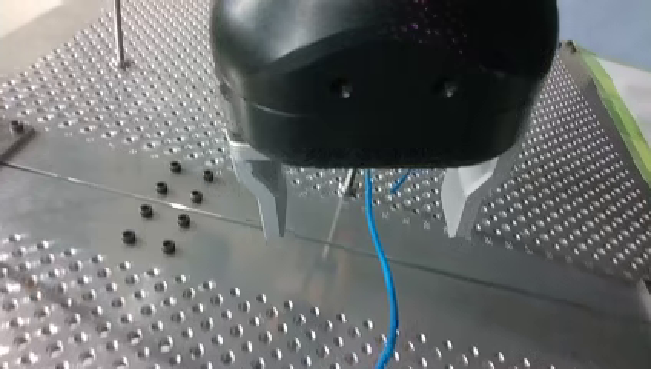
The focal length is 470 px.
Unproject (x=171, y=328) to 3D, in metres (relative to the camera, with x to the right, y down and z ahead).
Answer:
(-0.105, 0.085, 0.307)

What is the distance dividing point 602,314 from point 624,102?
0.523 metres

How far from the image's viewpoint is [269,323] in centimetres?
32.6

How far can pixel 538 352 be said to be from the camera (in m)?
0.356

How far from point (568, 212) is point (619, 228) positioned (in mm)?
56

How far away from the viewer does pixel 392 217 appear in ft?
1.444

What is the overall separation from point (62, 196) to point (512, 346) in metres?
0.370

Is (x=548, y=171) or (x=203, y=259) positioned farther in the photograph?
(x=548, y=171)

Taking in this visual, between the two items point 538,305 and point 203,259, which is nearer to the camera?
point 203,259

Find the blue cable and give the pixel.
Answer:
[383,260]

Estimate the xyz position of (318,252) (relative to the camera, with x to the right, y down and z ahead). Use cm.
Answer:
(-1.0, 4.5, 38.7)

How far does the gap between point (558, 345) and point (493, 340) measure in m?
0.054

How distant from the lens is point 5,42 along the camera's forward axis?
1.708ft

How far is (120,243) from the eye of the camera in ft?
1.152

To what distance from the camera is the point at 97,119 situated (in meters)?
0.458

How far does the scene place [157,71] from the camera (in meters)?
0.544

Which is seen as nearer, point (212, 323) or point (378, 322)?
point (212, 323)

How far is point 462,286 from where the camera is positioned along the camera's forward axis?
39.2 centimetres
